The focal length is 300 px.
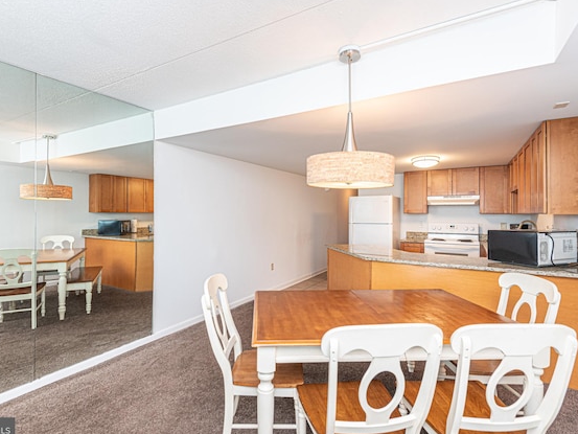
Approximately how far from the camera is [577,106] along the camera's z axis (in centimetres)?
222

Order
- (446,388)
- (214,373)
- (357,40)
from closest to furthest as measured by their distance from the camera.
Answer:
(446,388), (357,40), (214,373)

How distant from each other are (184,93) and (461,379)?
2.78m

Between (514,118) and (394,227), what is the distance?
8.77ft

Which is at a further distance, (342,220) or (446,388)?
(342,220)

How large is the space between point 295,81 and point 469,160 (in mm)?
3126

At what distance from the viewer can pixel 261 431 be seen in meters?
1.37

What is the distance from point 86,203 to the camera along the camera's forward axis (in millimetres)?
2527

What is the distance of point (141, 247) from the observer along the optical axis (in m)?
3.01

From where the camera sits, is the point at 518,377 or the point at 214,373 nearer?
the point at 518,377

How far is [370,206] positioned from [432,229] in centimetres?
117

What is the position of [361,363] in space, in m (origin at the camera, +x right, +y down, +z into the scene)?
(0.63, 1.30, 2.64)

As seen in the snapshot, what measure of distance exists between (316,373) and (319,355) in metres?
1.23

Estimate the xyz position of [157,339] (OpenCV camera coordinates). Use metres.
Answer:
(-1.38, 1.27, 3.02)

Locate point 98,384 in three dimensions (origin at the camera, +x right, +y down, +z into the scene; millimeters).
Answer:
(-1453, 1273, 2187)

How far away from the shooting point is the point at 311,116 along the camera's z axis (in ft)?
7.75

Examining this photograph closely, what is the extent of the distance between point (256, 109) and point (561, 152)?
2458 millimetres

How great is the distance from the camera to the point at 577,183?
2.36 metres

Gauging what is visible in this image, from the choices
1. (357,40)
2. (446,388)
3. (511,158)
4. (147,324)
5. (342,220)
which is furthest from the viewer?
(342,220)

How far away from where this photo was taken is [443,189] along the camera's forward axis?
4898mm

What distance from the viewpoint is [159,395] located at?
2.06 m

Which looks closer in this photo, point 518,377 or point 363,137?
point 518,377

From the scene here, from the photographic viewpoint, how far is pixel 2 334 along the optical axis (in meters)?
2.00
